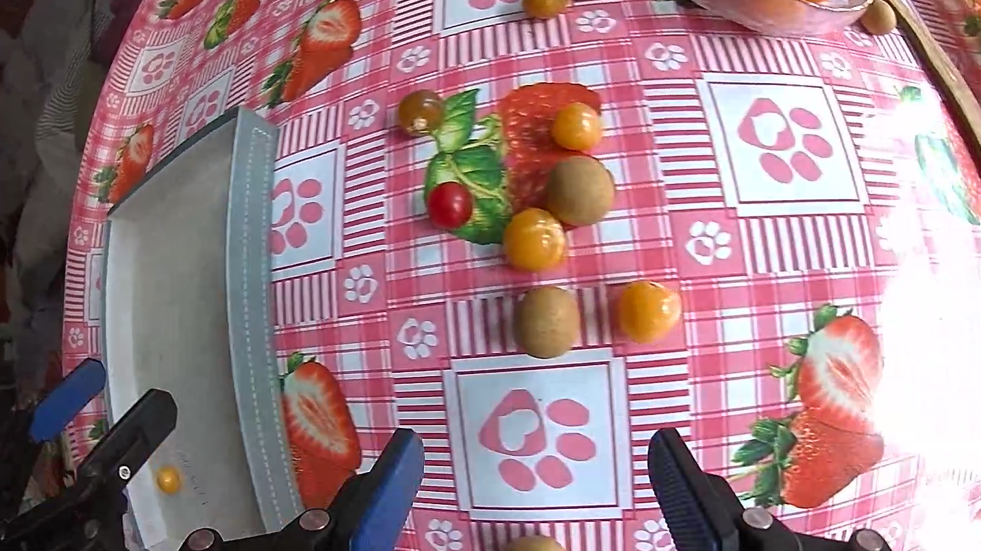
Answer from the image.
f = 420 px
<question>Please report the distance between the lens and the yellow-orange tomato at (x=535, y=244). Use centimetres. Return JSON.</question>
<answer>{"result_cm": 15.2}</answer>
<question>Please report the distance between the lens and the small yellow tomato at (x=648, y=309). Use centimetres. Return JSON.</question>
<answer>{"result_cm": 14.4}</answer>
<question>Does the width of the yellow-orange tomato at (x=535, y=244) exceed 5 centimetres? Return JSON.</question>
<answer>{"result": false}</answer>
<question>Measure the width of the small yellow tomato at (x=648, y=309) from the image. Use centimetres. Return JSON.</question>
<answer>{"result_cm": 2.2}</answer>
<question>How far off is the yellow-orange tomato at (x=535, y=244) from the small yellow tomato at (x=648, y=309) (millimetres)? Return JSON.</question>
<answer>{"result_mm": 47}</answer>
